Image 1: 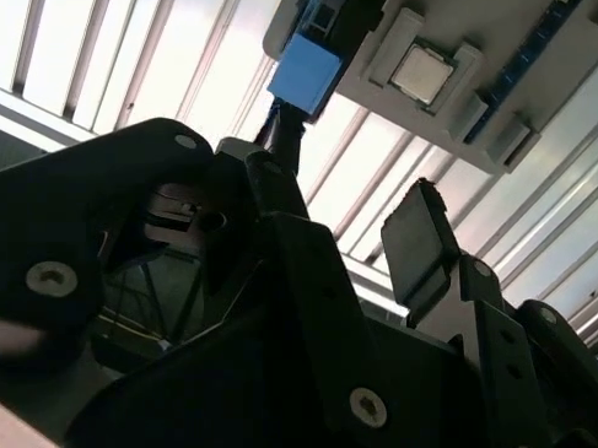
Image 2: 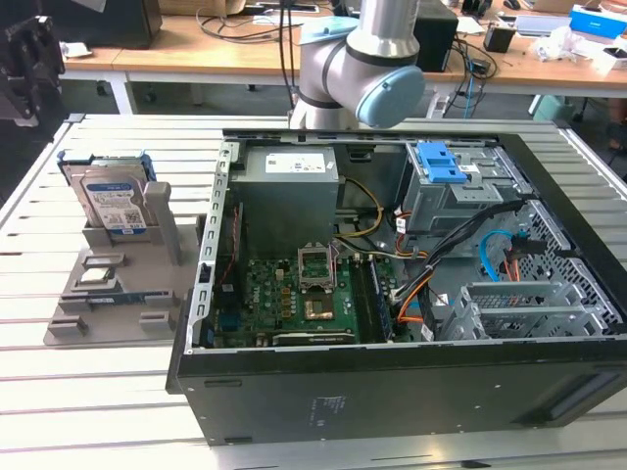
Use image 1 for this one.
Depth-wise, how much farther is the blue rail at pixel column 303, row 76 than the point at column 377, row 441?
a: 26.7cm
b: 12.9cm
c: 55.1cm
b
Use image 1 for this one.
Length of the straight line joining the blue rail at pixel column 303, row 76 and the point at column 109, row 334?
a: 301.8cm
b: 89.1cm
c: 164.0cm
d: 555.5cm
c
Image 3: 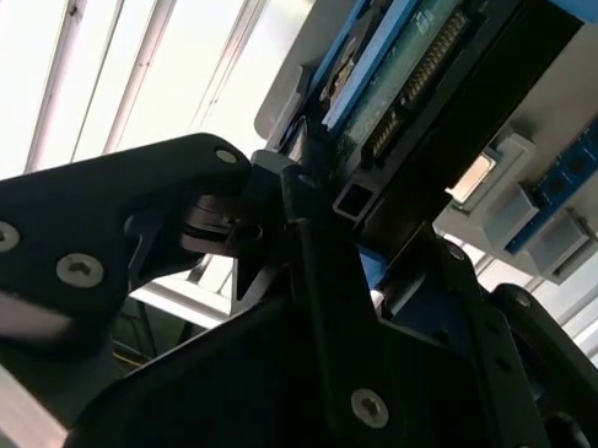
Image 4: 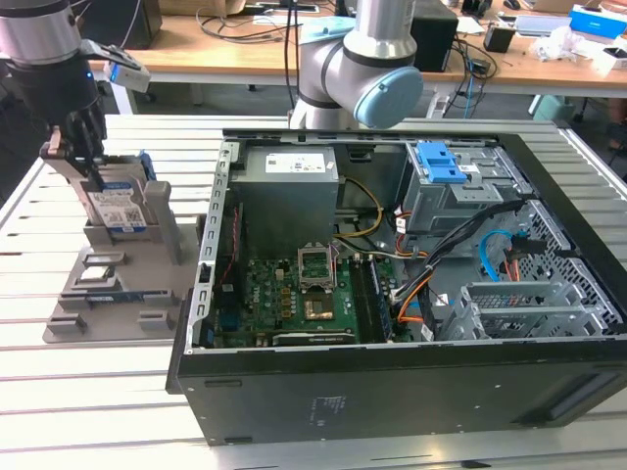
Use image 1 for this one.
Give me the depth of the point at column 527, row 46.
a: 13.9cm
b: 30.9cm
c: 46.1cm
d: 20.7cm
b
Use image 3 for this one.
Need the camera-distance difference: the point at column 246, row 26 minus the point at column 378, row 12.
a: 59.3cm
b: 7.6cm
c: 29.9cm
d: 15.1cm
b
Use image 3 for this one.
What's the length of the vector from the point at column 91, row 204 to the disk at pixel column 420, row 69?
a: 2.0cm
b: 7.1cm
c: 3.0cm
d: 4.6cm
b
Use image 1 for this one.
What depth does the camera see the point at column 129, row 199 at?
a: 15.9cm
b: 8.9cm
b
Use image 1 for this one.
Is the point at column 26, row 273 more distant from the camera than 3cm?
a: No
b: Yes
b
